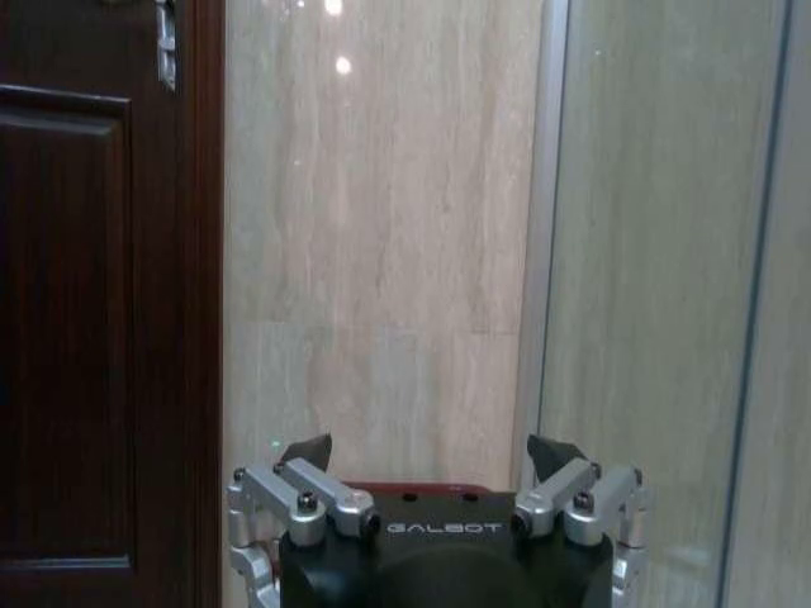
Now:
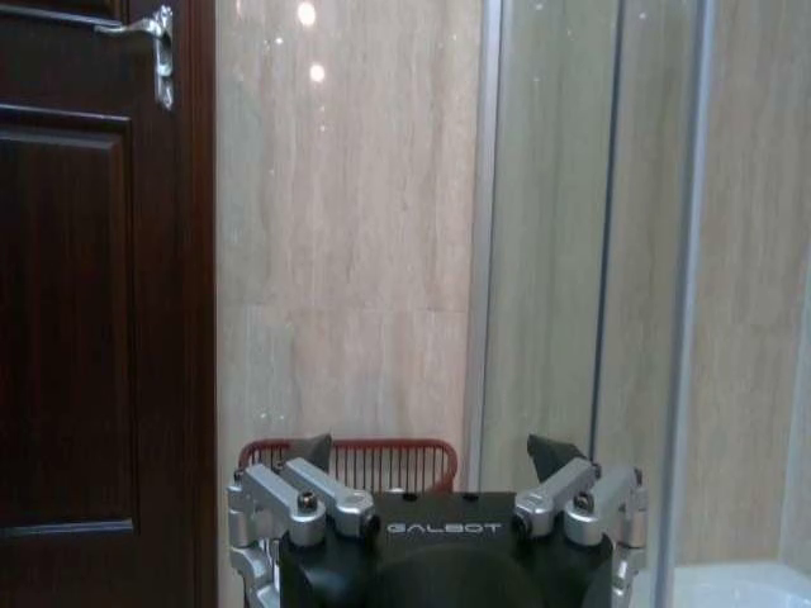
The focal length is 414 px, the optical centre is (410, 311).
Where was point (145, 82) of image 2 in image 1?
[146, 58]
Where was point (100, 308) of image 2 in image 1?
[96, 316]
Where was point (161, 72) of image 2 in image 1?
[165, 46]
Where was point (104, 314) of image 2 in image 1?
[100, 324]
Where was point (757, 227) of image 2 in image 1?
out of view
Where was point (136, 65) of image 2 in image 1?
[136, 37]
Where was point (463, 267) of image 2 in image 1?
[514, 282]
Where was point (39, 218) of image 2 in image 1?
[29, 213]
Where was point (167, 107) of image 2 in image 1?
[171, 86]
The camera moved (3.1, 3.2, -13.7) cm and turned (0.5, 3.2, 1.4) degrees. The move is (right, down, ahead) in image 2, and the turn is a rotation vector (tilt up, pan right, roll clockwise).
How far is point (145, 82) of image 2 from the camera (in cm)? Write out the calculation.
Match in image 1: (146, 58)
Lens distortion: small, but non-square pixels can throw off triangulation
Depth by eye ≈ 83.0 cm
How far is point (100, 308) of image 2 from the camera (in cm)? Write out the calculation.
Match in image 1: (96, 316)
Lens distortion: small
With the camera's turn undone = (96, 316) rotated by (-0.5, -3.2, -1.4) degrees = (58, 328)
Shift in x = 58 - 100 = -42 px
Pixels from centre = 58 - 410 = -352 px
Depth = (focal length × move right - pixels from centre × move ahead) / shift = (414 × 3.1 - (-352) × (-13.7)) / (-42) = (1283.4 - 4822.4) / (-42) = -3539 / (-42) = 84.3 cm
